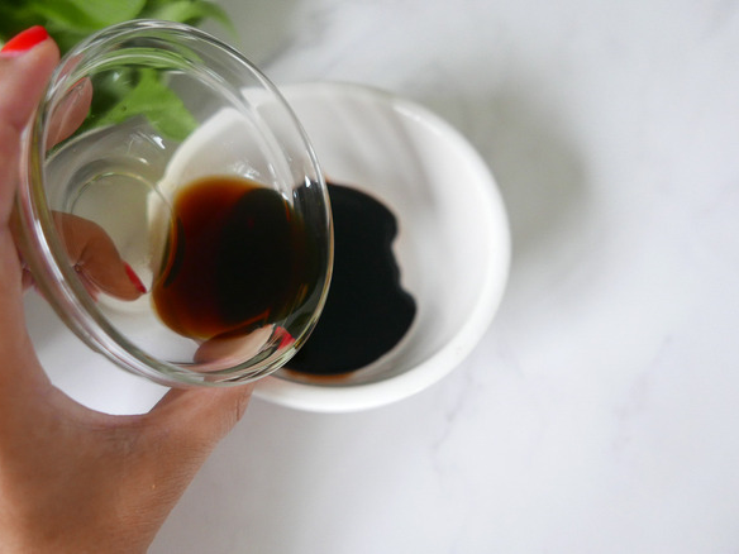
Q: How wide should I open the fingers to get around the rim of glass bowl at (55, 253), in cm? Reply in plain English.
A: In reality, the rim of glass bowl at (55, 253) is 7.9 cm wide.
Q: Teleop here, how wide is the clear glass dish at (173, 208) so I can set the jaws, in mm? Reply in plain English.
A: A grasp on the clear glass dish at (173, 208) requires a jaw opening of about 81 mm.
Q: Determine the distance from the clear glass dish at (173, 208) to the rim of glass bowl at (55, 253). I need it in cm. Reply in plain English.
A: The segment joining the clear glass dish at (173, 208) and the rim of glass bowl at (55, 253) has a length of 6.3 cm.
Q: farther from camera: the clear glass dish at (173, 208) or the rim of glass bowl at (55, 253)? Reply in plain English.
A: When the clear glass dish at (173, 208) and the rim of glass bowl at (55, 253) are compared by camera distance, the farther is the clear glass dish.
